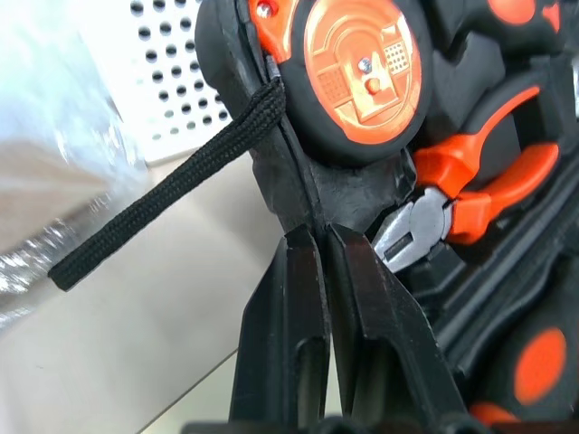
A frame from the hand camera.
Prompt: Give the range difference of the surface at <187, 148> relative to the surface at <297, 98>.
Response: 20.7 centimeters

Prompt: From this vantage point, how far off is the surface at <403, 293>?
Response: 6.8 centimeters

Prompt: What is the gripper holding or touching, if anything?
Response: The edge of a black case

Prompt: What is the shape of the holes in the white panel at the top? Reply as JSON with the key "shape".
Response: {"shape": "round"}

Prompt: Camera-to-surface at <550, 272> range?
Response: 14.4 centimeters

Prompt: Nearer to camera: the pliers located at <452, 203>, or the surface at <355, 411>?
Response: The surface at <355, 411>

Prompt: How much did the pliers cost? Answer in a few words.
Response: Can't tell from the photo

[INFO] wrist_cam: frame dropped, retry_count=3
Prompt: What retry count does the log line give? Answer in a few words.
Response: 3

